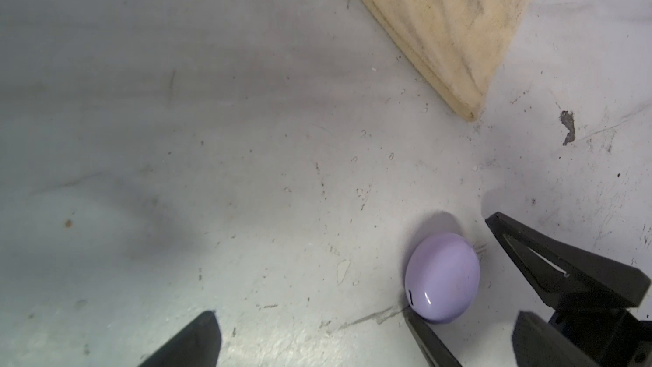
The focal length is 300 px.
Query: Looking at the gripper camera image, is the lilac earbud narrower than 7 cm?
Result: Yes
Query: Would moving the lilac earbud left or right bring it to the horizontal centre of the image?
Result: left
